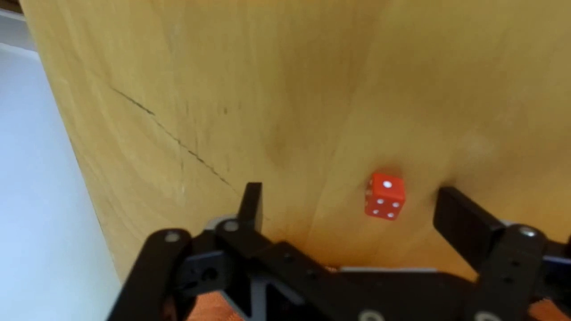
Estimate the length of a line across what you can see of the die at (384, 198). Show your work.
True size: about 2.2 cm
Endpoints: (380, 218), (390, 174)
Size in the image = sqrt((390 - 380)^2 + (218 - 174)^2) = 45 px
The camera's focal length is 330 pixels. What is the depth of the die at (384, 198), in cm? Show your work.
Distance from the camera = focal length * true size / size in the image = 330 * 2.2 / 45 = 16.1 cm
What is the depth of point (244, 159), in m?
0.171
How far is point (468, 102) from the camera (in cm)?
13.0
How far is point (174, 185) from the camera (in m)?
0.195
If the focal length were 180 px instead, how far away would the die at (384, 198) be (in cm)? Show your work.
Distance from the camera = focal length * true size / size in the image = 180 * 2.2 / 45 = 8.8 cm
